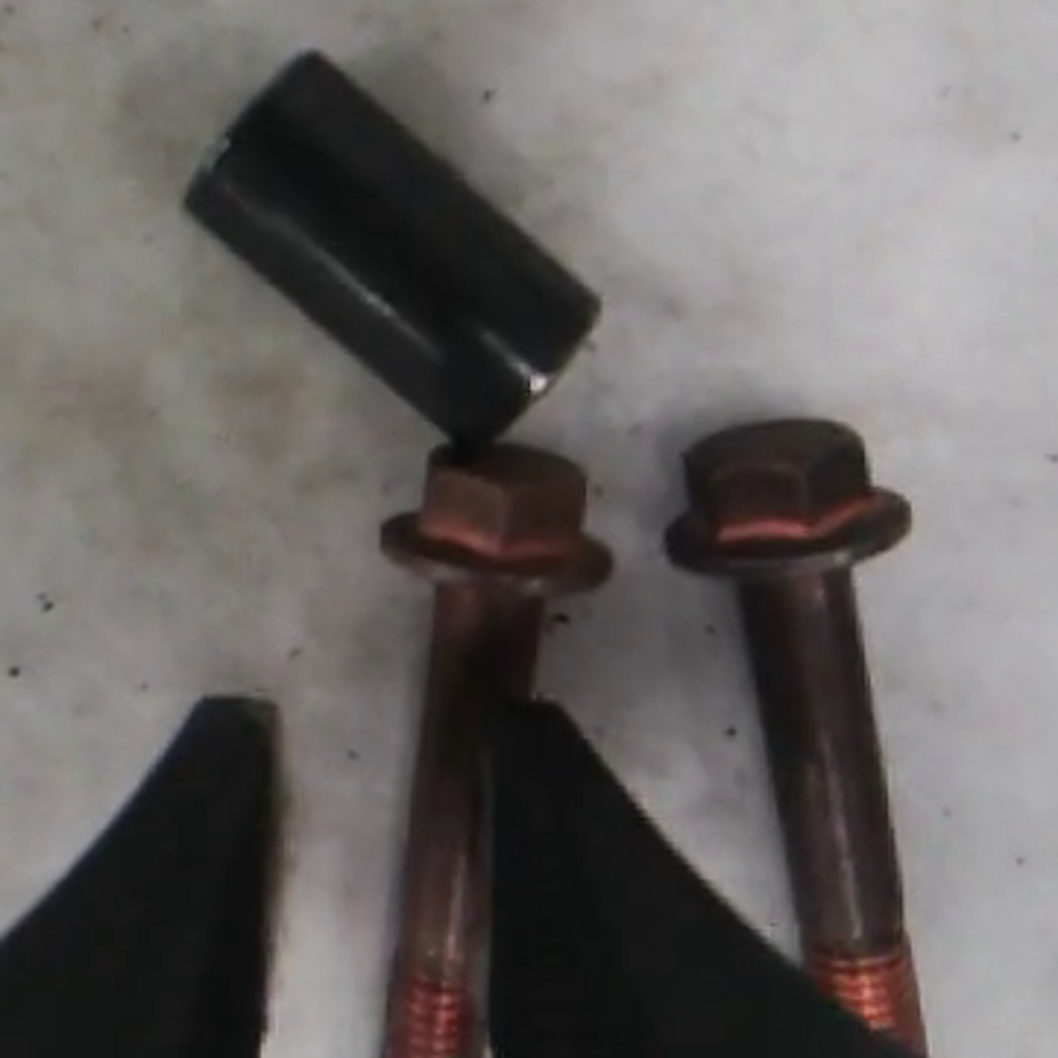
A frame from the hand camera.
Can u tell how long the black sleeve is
3.5 cm

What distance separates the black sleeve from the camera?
12.1 cm

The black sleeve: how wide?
1.8 cm

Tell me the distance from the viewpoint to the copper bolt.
12.2 cm

